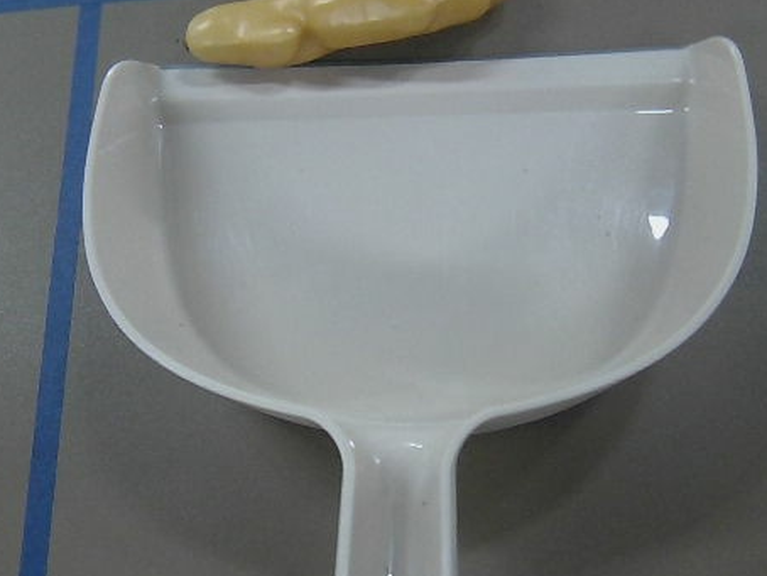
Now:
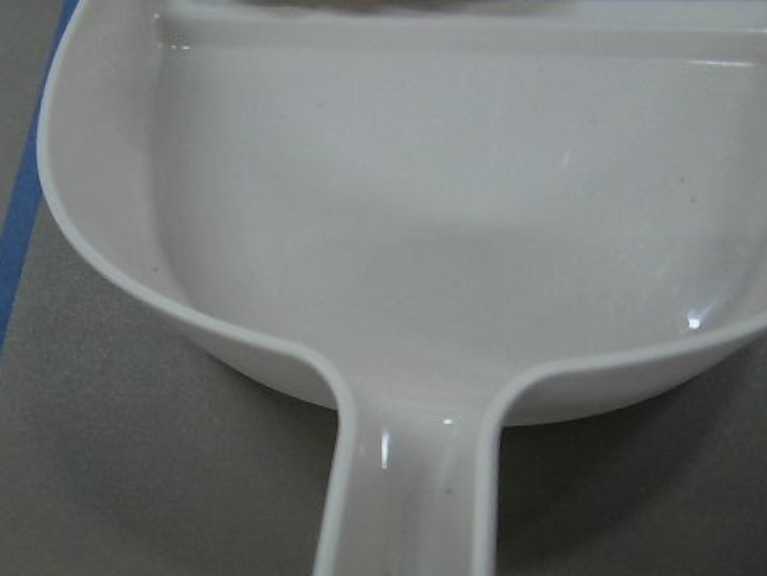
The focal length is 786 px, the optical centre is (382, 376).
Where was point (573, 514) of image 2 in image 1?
[524, 496]
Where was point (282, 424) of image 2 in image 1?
[295, 443]
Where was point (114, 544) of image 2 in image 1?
[174, 548]
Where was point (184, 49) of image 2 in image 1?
[181, 128]
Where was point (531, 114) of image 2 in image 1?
[474, 167]
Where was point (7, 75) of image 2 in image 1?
[33, 159]
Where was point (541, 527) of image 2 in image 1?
[501, 509]
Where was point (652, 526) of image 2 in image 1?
[585, 501]
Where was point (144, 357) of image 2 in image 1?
[179, 397]
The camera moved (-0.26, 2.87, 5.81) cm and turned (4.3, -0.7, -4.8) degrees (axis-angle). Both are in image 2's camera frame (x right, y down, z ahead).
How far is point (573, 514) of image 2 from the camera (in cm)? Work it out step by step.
In image 1: (524, 496)
Lens distortion: small
With the camera's turn undone = (524, 496) rotated by (-4.3, 0.7, 4.8) degrees = (523, 570)
Shift in y = 570 - 514 = 56 px
Pixels from centre = 570 - 376 = 194 px
Depth = (focal length · move down - pixels from centre · move ahead) / shift = (786 · 2.87 - 194 · 5.81) / 56 = (2255.82 - 1127.14) / 56 = 1128.68 / 56 = 20.2 cm
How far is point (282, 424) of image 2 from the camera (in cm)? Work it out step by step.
In image 1: (295, 443)
Lens distortion: small
With the camera's turn undone = (295, 443) rotated by (-4.3, 0.7, 4.8) degrees = (296, 496)
Shift in y = 496 - 424 = 72 px
Pixels from centre = 496 - 376 = 120 px
Depth = (focal length · move down - pixels from centre · move ahead) / shift = (786 · 2.87 - 120 · 5.81) / 72 = (2255.82 - 697.2) / 72 = 1558.62 / 72 = 21.6 cm
